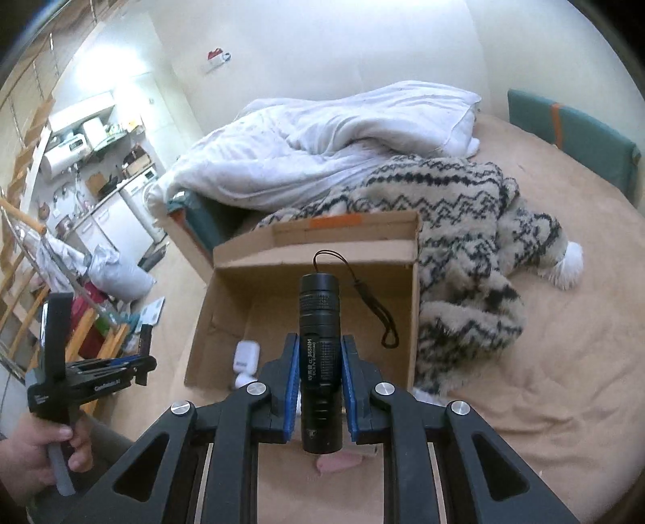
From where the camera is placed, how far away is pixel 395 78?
1144 millimetres

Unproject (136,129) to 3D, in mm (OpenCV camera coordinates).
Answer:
(-2279, -1859, 1996)

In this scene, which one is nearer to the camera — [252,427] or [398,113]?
[252,427]

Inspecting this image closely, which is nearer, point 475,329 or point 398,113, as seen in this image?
point 475,329

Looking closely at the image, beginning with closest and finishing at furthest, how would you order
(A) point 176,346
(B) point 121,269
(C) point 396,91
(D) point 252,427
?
1. (D) point 252,427
2. (C) point 396,91
3. (A) point 176,346
4. (B) point 121,269

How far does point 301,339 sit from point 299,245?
37.8cm

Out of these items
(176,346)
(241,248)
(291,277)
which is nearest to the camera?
(291,277)

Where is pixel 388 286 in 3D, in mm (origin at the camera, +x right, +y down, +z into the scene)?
(86, 8, 308)

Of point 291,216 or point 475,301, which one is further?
point 291,216

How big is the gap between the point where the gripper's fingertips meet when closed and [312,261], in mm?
174

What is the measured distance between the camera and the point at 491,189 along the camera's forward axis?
35.4 cm

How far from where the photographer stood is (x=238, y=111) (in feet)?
4.572

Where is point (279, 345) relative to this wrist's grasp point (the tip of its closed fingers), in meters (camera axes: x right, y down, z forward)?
(-0.066, 0.066, 0.248)

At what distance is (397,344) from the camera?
0.311 metres

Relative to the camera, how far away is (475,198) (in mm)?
356

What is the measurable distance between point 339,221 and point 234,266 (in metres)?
0.214

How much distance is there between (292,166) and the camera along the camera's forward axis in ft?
2.059

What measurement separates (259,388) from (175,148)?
3.779m

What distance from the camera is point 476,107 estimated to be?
2.667ft

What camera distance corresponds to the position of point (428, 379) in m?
0.272

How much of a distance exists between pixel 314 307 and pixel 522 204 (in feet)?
1.734

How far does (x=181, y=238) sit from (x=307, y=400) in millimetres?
1066

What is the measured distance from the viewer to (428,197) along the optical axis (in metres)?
0.422

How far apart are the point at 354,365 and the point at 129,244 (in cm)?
296.5

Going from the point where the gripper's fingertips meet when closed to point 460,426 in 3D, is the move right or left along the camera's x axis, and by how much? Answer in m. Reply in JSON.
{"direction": "right", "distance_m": 0.040}

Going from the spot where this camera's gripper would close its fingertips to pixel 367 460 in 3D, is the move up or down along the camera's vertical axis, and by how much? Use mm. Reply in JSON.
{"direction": "down", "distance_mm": 181}

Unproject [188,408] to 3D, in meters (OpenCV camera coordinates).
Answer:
(-0.043, 0.042, 0.064)
